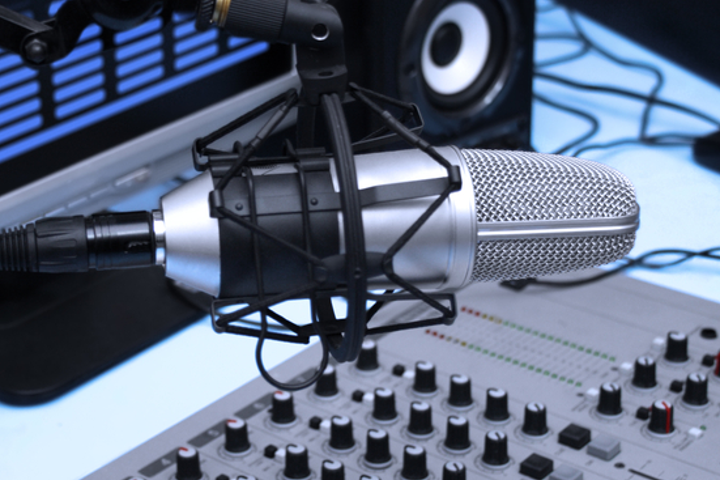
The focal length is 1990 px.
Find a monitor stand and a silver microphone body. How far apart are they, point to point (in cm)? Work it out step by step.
Monitor stand: at (41, 327), depth ≈ 110.0 cm
Silver microphone body: at (460, 229), depth ≈ 74.3 cm
Gap in the image plane ≈ 20.0 cm
Depth gap = 110.0 - 74.3 = 35.7 cm
Distance = √(gap in the image plane² + depth gap²) = √(20.0² + 35.7²) = 40.9 cm
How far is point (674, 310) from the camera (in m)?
1.09
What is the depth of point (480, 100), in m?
1.25
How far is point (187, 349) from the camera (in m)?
1.09
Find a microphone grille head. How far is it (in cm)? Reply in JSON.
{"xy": [546, 213], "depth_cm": 76.0}
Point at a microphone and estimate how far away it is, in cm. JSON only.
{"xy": [307, 220], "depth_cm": 73.3}
